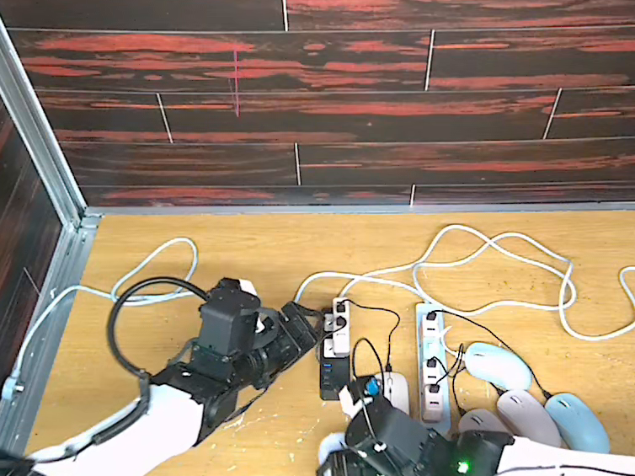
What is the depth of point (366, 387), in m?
0.741
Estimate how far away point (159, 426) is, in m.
0.632
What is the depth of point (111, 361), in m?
0.756
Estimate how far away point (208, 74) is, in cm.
101.1
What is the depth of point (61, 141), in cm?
113.3
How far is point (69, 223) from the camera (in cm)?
125.8
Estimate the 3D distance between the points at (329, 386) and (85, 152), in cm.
65.0
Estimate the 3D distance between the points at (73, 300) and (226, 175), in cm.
36.1
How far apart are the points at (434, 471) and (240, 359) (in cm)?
25.9
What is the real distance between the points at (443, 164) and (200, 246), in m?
0.487
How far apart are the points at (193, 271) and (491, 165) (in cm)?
59.3
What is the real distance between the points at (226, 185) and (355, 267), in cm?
30.6
